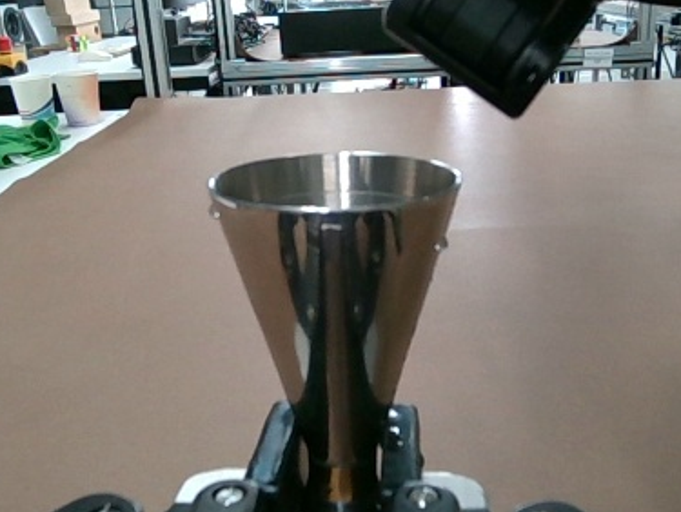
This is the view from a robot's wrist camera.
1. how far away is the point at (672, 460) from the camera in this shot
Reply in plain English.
The distance from the camera to the point at (672, 460) comes out to 320 mm.
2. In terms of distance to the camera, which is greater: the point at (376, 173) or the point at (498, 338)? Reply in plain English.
Checking the point at (376, 173) against the point at (498, 338), the farther from the camera turns out to be the point at (498, 338).
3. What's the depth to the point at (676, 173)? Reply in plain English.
The estimated depth of the point at (676, 173) from the camera is 728 mm.
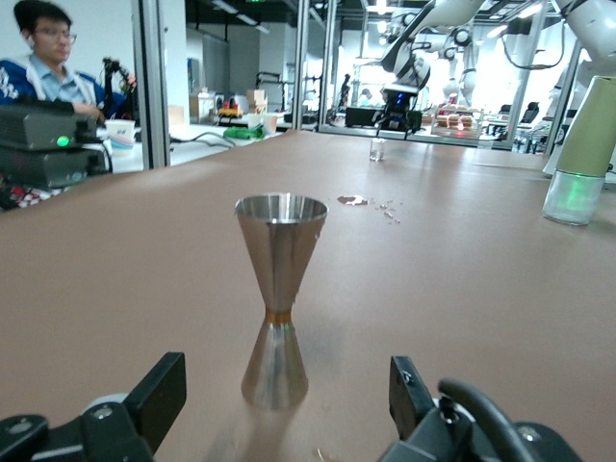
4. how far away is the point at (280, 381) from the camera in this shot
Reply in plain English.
The distance from the camera to the point at (280, 381) comes out to 219 mm.
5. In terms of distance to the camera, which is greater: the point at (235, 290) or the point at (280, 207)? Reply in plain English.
Checking the point at (235, 290) against the point at (280, 207), the farther from the camera turns out to be the point at (235, 290).
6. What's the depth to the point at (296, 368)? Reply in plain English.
The estimated depth of the point at (296, 368) from the camera is 226 mm.
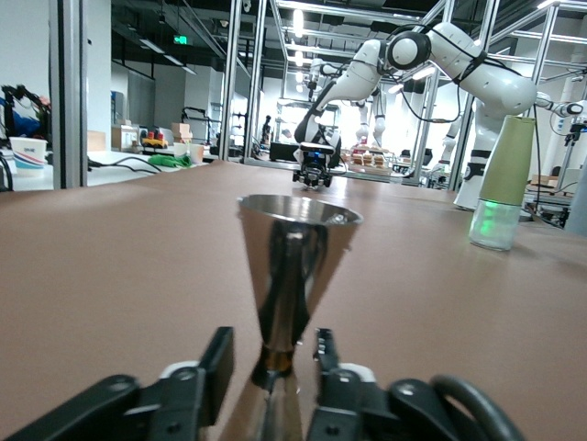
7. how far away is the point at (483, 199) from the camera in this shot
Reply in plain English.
The distance from the camera to the point at (483, 199) comes out to 646 mm.
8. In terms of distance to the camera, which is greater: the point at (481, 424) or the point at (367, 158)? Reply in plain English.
Checking the point at (481, 424) against the point at (367, 158), the farther from the camera turns out to be the point at (367, 158).
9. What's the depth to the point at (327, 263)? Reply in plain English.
The estimated depth of the point at (327, 263) from the camera is 124 mm.
